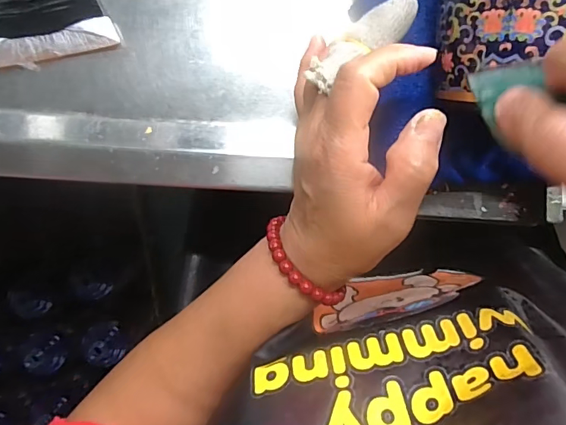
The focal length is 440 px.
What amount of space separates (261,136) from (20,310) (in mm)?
643

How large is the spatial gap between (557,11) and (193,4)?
0.730 feet

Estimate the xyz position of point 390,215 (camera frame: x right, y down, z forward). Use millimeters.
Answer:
(51, 1, 210)

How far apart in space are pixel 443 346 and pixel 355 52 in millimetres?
146

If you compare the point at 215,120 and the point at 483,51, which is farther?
the point at 215,120

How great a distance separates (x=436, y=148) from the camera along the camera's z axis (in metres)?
0.206

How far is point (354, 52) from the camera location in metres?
0.209

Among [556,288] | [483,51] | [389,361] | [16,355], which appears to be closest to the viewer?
[483,51]

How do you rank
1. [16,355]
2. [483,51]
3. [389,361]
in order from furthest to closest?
[16,355], [389,361], [483,51]

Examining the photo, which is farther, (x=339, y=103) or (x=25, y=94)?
(x=25, y=94)

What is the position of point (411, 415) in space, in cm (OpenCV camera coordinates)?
(5.4, 8.3, 19.6)

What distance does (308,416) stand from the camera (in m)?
0.203

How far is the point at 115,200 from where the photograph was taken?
0.895m

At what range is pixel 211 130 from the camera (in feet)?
0.975

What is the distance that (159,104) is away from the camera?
11.86 inches

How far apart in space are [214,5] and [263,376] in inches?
9.20

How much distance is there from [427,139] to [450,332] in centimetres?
9.3

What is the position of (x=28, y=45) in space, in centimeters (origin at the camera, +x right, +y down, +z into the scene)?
(-17.0, -11.3, 29.5)

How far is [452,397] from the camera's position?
0.193 meters

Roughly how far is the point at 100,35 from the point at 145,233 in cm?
66.1

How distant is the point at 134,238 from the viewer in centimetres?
90.7

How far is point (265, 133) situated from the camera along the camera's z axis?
29.7 centimetres

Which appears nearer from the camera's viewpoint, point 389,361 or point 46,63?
point 389,361
